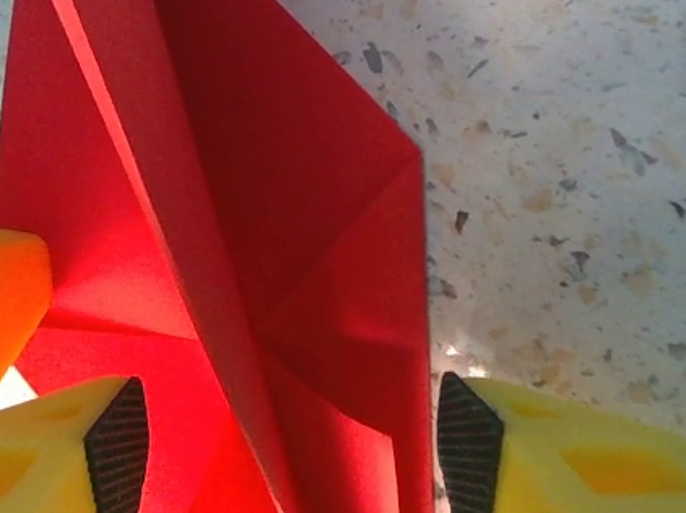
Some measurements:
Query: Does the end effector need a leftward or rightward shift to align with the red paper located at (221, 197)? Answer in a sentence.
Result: That's left.
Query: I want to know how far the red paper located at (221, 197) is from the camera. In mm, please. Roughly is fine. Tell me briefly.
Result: 118 millimeters, roughly.
